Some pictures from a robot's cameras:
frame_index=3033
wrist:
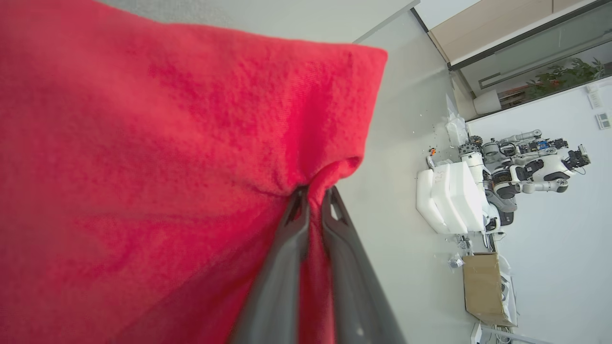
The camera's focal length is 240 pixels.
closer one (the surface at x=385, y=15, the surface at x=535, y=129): The surface at x=385, y=15
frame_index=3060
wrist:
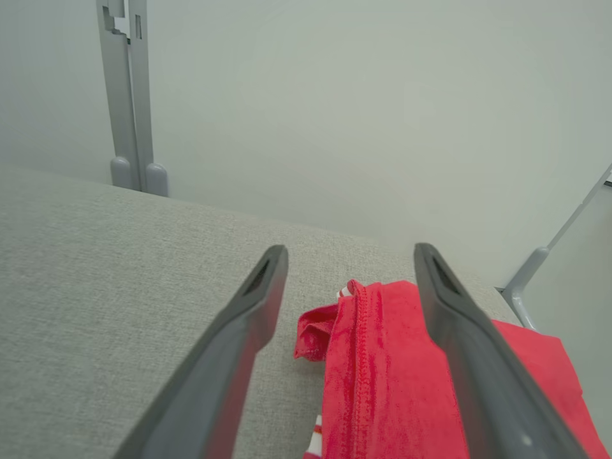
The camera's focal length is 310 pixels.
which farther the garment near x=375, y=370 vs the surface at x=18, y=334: The surface at x=18, y=334
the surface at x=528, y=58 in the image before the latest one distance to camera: 10 feet
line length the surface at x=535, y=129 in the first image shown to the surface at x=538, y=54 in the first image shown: 4 feet
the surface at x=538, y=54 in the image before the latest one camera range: 10 feet
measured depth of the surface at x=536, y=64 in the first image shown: 10 feet
